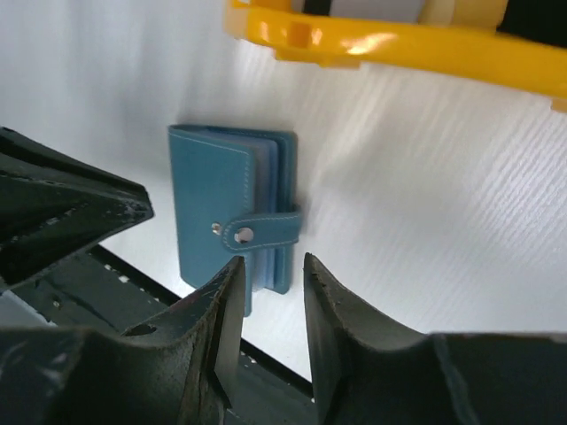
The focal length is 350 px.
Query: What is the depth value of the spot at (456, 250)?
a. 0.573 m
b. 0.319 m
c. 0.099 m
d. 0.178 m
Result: d
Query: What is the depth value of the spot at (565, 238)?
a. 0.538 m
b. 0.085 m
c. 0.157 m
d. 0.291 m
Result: c
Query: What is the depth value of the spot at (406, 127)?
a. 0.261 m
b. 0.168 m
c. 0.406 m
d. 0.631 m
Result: b
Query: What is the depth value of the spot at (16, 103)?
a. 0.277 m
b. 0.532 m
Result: a
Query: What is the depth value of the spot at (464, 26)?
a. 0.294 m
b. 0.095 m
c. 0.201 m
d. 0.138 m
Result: d
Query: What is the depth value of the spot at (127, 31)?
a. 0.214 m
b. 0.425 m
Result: a
